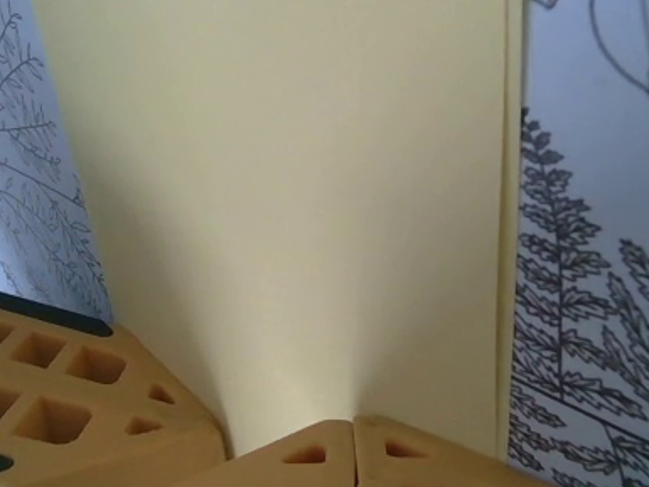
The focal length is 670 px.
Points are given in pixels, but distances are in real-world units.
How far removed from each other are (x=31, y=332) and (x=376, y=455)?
87 mm

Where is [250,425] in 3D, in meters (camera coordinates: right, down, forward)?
(-0.013, 0.032, 0.120)

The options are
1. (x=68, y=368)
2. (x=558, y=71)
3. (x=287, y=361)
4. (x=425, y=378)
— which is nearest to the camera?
(x=558, y=71)

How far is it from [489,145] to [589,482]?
36 millimetres

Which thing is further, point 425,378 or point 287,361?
point 287,361

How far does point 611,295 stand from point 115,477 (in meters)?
0.09

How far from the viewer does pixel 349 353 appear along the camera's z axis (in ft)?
0.30

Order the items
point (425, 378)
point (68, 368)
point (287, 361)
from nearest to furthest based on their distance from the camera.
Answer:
point (425, 378) < point (287, 361) < point (68, 368)

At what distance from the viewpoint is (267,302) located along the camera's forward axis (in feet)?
0.33

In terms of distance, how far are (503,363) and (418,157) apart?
0.02m

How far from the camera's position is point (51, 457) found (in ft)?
0.35

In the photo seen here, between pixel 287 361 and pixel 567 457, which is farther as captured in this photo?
pixel 287 361

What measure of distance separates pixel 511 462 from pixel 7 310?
0.11 metres

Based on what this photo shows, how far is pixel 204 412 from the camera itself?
130mm

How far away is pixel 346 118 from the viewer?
0.07m

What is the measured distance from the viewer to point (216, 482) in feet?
0.25

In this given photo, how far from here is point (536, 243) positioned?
0.203 feet

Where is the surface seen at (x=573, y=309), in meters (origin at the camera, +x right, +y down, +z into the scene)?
(0.023, 0.006, 0.061)

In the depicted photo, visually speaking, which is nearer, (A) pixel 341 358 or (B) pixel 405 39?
(B) pixel 405 39

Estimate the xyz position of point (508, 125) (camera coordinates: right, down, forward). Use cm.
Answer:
(1.7, -1.1, 5.9)

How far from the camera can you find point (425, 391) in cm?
8.1

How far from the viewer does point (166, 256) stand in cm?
12.2

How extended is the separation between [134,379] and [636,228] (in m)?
0.10
